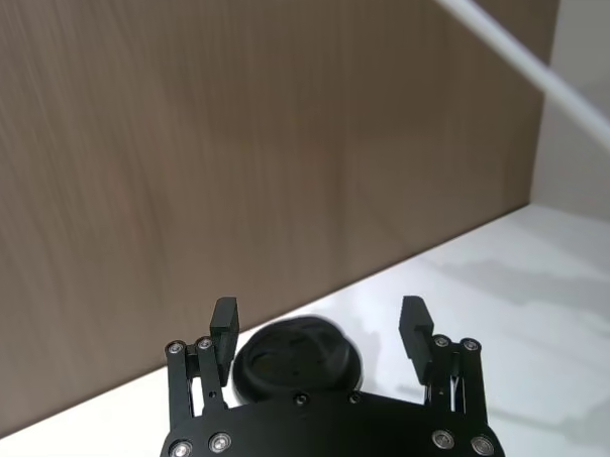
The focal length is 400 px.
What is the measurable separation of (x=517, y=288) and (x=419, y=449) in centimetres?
41.4

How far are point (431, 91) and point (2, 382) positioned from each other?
52.1 centimetres

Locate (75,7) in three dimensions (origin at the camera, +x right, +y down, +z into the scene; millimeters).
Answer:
(-151, -146, 259)

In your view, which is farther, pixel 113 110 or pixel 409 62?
pixel 409 62

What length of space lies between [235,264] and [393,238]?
23.4cm

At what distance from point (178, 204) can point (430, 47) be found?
0.326 metres

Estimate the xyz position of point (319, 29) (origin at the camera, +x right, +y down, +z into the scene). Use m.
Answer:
(0.013, -0.182, 0.361)

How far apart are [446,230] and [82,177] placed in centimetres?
48.9

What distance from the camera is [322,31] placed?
363 millimetres

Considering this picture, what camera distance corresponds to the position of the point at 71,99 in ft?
0.917

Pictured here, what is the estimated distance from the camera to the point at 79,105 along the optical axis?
11.17 inches

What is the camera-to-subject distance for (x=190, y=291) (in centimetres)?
40.1

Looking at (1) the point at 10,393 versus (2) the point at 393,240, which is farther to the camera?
(2) the point at 393,240

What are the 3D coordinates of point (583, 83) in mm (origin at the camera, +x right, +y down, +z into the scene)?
(414, -217, 585)

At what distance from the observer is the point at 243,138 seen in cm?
36.5

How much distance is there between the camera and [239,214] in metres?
0.398

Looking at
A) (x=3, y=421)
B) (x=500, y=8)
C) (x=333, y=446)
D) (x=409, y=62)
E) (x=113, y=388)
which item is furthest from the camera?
(x=500, y=8)

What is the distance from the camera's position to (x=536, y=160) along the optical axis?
659 mm

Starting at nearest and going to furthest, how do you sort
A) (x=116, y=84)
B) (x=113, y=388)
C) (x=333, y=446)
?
(x=333, y=446)
(x=116, y=84)
(x=113, y=388)

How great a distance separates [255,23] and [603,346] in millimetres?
433

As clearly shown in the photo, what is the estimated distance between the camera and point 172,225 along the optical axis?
36.2cm

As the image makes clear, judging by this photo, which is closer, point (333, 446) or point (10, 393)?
point (333, 446)

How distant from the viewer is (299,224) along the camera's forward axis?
44.8 cm
